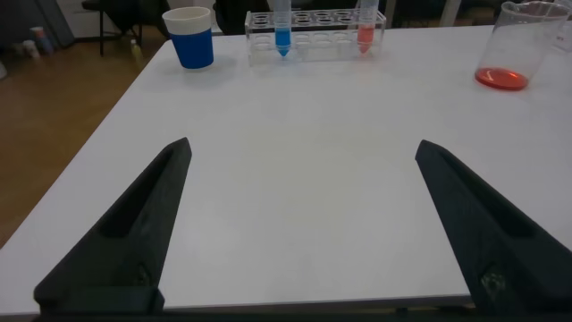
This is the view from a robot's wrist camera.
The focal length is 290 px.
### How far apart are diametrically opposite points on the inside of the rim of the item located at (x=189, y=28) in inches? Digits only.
2.6

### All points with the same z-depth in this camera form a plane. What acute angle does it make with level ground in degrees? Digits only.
47

